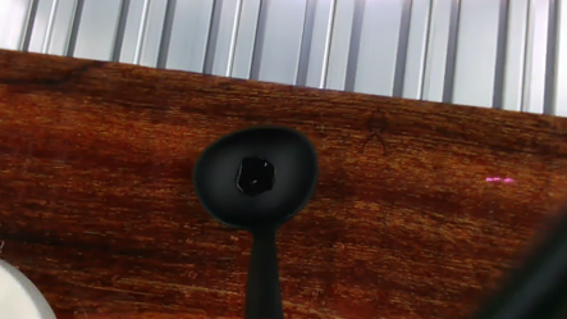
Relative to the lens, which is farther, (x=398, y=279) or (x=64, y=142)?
(x=64, y=142)

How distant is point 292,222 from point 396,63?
159 mm

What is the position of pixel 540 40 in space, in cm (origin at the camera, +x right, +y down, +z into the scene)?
(21.2, -9.8, 49.1)

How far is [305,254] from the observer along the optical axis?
1.494ft

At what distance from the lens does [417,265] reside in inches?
17.79

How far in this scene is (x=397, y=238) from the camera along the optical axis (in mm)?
457

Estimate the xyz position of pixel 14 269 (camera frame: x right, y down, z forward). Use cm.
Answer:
(-18.1, 7.4, 38.3)

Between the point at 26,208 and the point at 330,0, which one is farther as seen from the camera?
the point at 330,0

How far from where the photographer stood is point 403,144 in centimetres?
47.4

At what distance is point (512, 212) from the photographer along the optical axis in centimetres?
46.0

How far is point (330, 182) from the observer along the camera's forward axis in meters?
0.468

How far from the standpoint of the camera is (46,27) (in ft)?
1.656

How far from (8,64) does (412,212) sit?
0.362 meters

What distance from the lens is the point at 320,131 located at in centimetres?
47.8

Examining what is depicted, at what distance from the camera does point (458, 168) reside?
18.44 inches

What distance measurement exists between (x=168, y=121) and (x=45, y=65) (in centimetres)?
11.8

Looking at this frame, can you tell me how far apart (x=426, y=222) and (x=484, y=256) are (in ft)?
0.167

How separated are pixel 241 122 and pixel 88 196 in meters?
0.139

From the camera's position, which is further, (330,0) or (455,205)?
(330,0)

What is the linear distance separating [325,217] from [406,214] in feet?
0.210

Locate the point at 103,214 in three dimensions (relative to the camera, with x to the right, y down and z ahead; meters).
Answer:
(-0.147, 0.045, 0.466)
